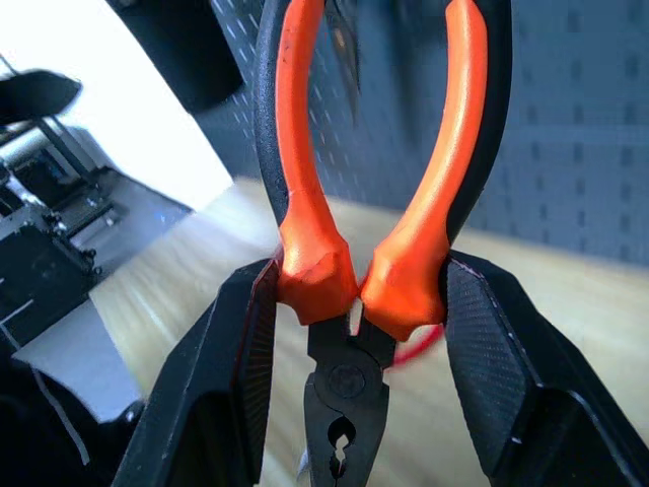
Q: the surface at (610, 51) or the surface at (218, 311) nearer to camera
A: Should be the surface at (218, 311).
Q: Give the depth of the surface at (363, 414) relative to the camera. No need to be exact.
A: I'd say 98 millimeters.
Q: farther from camera: the surface at (253, 466) or the surface at (391, 172)?
A: I'd go with the surface at (391, 172).
Q: Estimate depth: the surface at (587, 195). No need to be exact.
A: Around 245 millimeters.
Q: How far from the camera would you say the surface at (391, 36) is? No need to be exact.
A: The surface at (391, 36) sits about 260 millimeters away.
Q: In three-dimensional space, how far apart are the surface at (218, 311) and the surface at (391, 36)? No need to be exact.
A: My estimate is 248 millimeters.
Q: Taking depth into account, what's the distance between the surface at (610, 51) and the surface at (391, 172)? No need to be exact.
A: 193 millimeters or so.
Q: What is the direct line distance between the surface at (587, 195) and the surface at (253, 466)? No need to be exact.
A: I get 260 millimeters.
